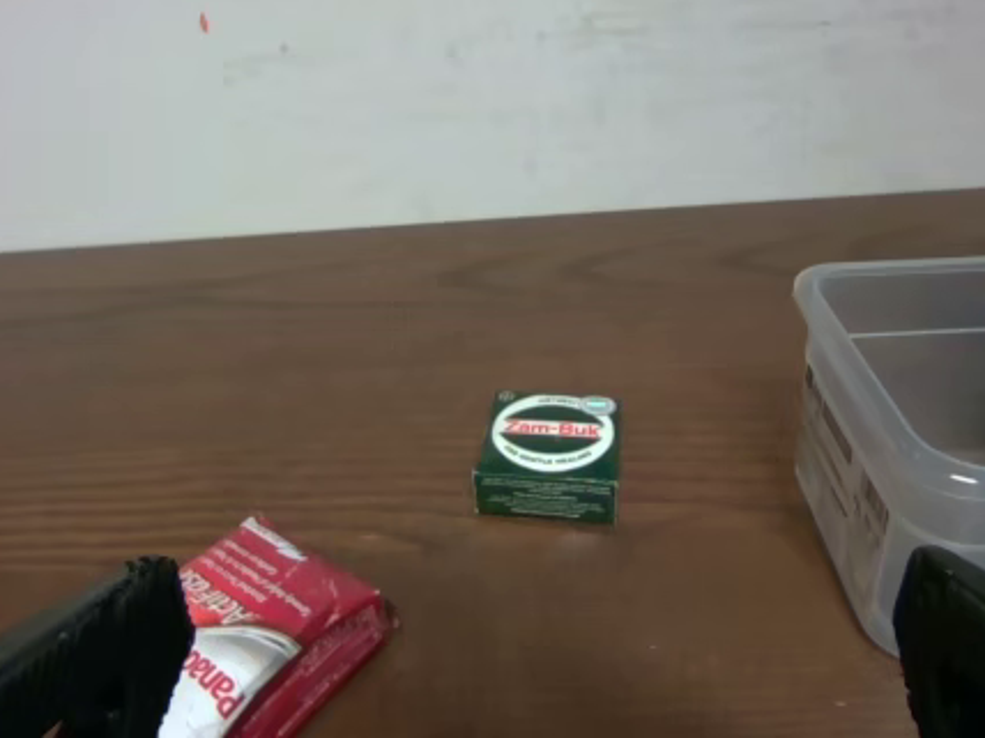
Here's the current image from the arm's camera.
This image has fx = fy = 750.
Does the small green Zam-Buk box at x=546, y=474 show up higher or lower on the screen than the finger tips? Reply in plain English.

The small green Zam-Buk box at x=546, y=474 is higher in the picture.

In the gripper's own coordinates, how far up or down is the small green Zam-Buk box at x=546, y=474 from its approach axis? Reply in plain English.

The gripper should go 126 millimetres down.

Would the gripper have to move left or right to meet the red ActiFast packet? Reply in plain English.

Left.

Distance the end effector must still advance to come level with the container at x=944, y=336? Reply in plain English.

218 millimetres or so.

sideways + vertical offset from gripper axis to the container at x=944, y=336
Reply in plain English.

Move 183 millimetres to the right and 74 millimetres down.

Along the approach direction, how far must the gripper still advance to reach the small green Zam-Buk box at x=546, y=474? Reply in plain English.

The small green Zam-Buk box is 189 millimetres ahead.

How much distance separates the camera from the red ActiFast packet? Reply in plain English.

249 millimetres from the camera.

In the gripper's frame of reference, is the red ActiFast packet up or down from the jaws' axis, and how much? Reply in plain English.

Nudge it 125 millimetres down.

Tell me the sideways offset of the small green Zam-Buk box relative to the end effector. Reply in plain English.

Something like 10 millimetres to the right.

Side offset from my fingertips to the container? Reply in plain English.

Approximately 183 millimetres to the right.

